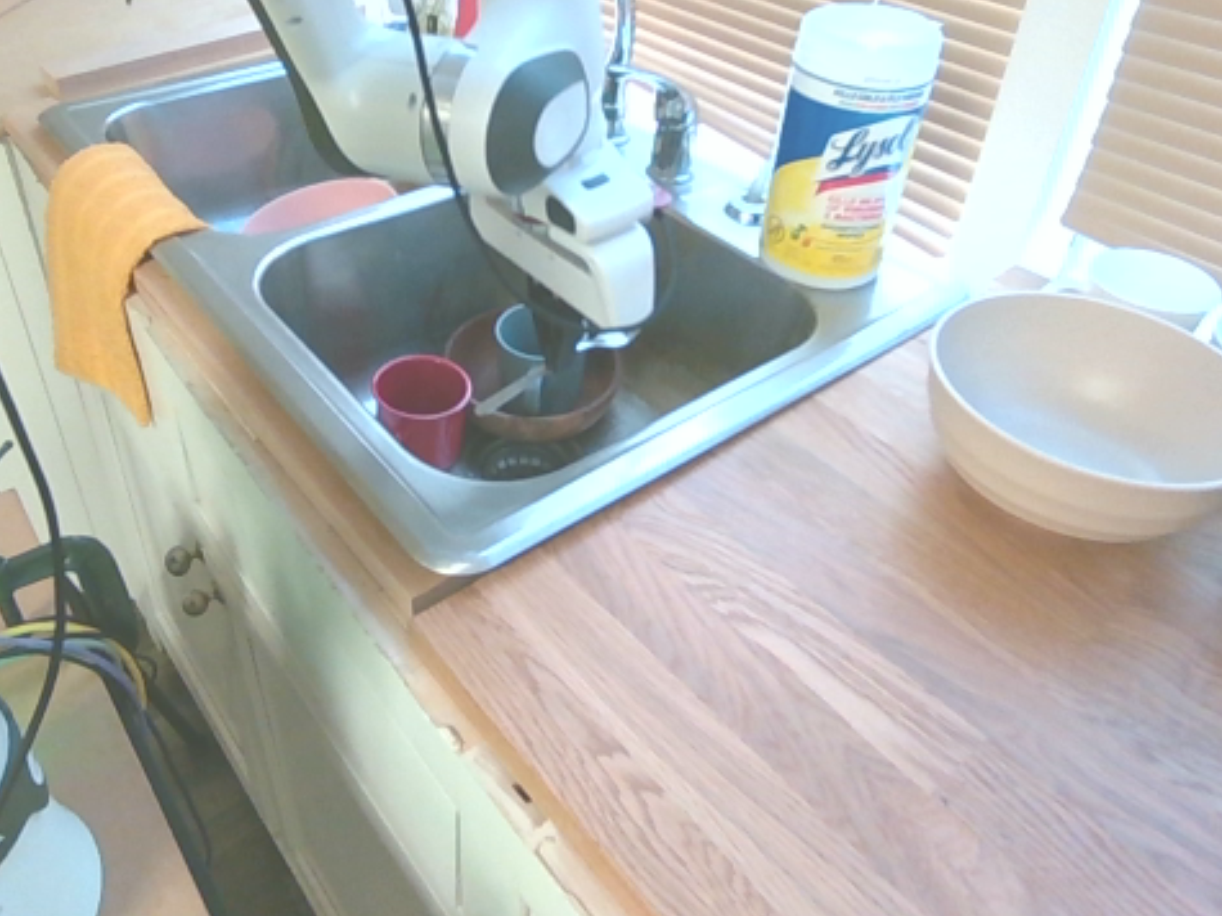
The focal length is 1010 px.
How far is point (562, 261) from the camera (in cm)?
75.7
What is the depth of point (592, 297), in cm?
73.8
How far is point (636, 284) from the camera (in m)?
0.721
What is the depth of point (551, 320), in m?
0.825
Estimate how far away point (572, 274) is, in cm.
75.1
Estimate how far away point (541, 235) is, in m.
0.774
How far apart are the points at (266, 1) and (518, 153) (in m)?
0.167
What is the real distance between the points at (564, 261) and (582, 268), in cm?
1.9
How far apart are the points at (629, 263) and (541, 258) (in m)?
0.092
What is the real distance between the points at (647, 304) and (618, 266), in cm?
4.5
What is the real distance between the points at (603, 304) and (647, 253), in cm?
4.8
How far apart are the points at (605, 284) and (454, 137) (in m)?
0.167
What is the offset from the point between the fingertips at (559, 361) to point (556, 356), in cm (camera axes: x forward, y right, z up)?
-2.1, -0.4, 0.5
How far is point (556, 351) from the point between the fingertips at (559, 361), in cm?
2.8
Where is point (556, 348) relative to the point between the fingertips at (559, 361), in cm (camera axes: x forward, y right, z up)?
-2.9, -0.5, 1.1
